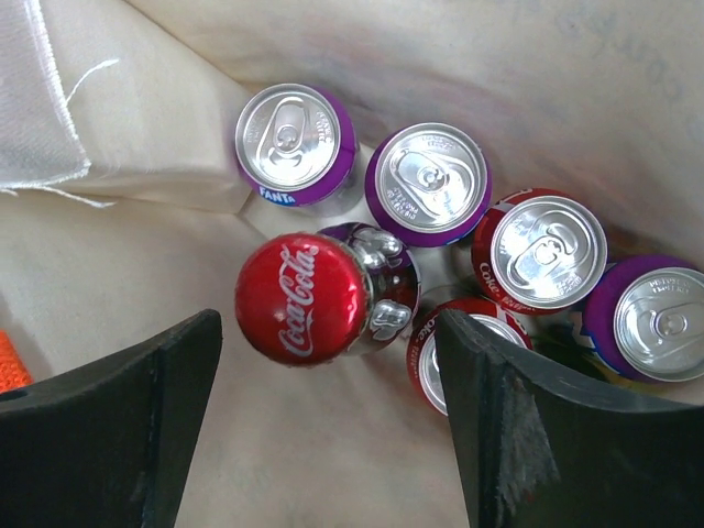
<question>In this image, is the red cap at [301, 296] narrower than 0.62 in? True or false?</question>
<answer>false</answer>
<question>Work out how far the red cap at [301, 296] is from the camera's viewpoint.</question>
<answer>about 8.4 cm</answer>
